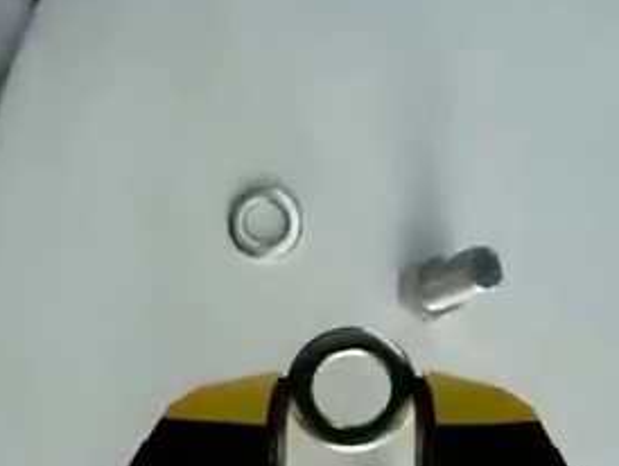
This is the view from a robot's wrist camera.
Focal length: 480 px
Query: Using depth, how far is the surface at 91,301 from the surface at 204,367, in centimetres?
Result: 6.4 cm
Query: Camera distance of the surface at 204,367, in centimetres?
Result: 21.8 cm
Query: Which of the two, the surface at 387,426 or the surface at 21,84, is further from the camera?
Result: the surface at 21,84
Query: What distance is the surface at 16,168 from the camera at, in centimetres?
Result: 23.2 cm
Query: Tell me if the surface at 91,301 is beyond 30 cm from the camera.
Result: no
